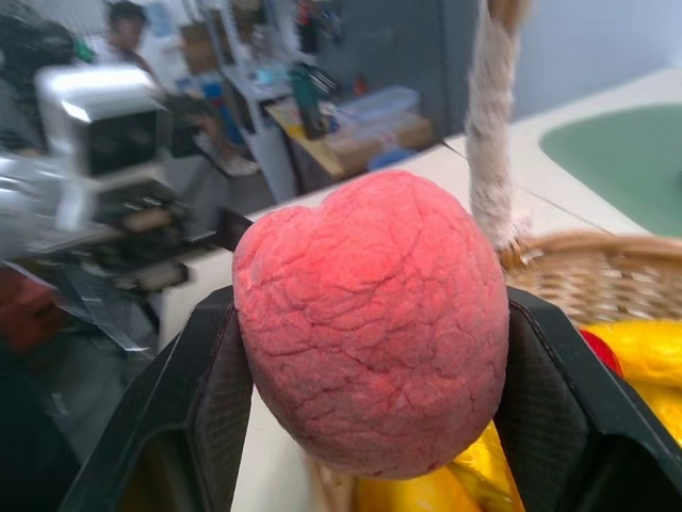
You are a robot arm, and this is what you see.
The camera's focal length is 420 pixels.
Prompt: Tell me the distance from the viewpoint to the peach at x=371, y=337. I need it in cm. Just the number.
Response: 6.5

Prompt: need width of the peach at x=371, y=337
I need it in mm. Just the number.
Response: 49

